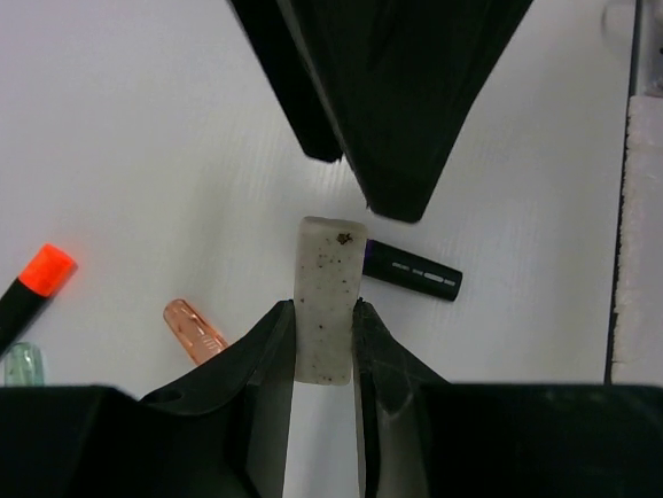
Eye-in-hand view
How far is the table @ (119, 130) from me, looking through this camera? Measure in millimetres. 375 mm
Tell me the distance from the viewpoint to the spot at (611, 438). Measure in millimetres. 31 mm
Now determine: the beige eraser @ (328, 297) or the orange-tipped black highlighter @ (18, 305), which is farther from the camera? The orange-tipped black highlighter
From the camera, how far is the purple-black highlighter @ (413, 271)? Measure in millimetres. 330 mm
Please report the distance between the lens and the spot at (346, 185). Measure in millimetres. 359 mm
